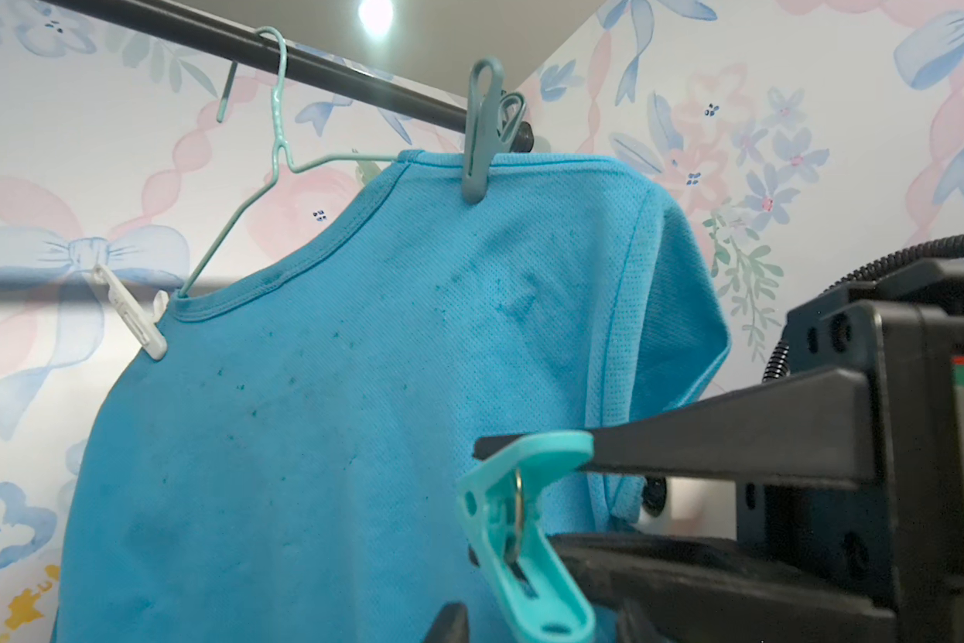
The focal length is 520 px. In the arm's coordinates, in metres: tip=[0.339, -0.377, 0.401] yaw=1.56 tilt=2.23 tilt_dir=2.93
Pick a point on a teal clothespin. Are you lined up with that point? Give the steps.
Teal clothespin: at (494, 528)
Going straight down, the gripper lands at: (543, 619)
Offset right in the picture: about -0.005 m
Offset up in the picture: about 0.001 m
Picture right, in the arm's axes = (cos(yaw), sin(yaw)) = (cos(1.56), sin(1.56)) = (0.011, 1.000)
Picture up, in the arm's axes = (-sin(yaw), cos(yaw)) = (-1.000, 0.011)
Move = offset right * picture right + offset up * picture up = -0.005 * (0.011, 1.000) + 0.001 * (-1.000, 0.011) = (-0.001, -0.005) m
Target = tip + move = (0.339, -0.377) + (-0.001, -0.005) = (0.338, -0.382) m
Length of the move = sqrt((-0.001)^2 + (-0.005)^2) = 0.005 m
Lined up (within 0.02 m)? 0.005 < 0.02, so yes
